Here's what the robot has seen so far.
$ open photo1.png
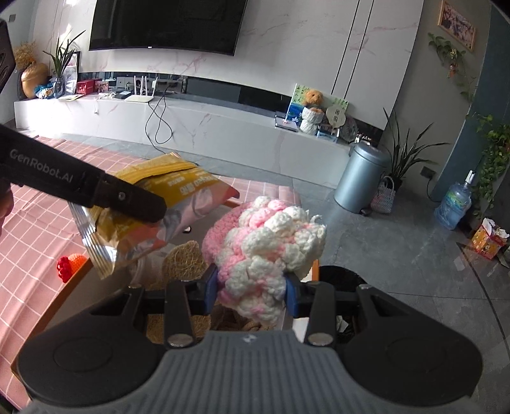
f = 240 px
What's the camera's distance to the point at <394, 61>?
Approximately 1.2 m
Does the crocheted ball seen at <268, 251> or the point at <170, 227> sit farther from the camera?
The point at <170, 227>
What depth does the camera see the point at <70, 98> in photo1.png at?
Approximately 1.3 m
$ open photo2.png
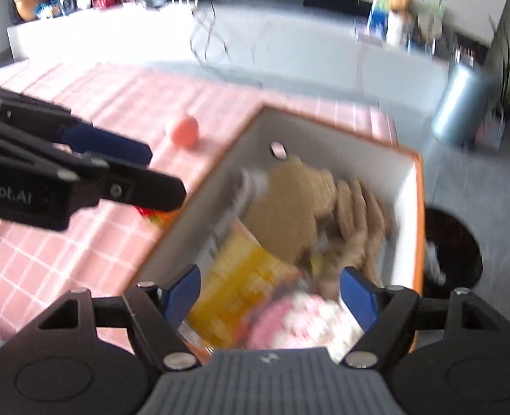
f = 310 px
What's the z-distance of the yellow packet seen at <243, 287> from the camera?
Approximately 0.3 m
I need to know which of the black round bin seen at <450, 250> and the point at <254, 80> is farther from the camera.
The point at <254, 80>
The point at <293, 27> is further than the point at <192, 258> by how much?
Approximately 1.0 m
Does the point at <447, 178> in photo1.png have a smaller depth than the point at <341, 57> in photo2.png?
Nope
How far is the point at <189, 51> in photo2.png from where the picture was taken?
Approximately 1.6 m
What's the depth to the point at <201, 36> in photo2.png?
Approximately 1.5 m
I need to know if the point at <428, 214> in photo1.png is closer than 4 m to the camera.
Yep
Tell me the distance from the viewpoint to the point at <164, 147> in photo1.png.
Approximately 1.5 m
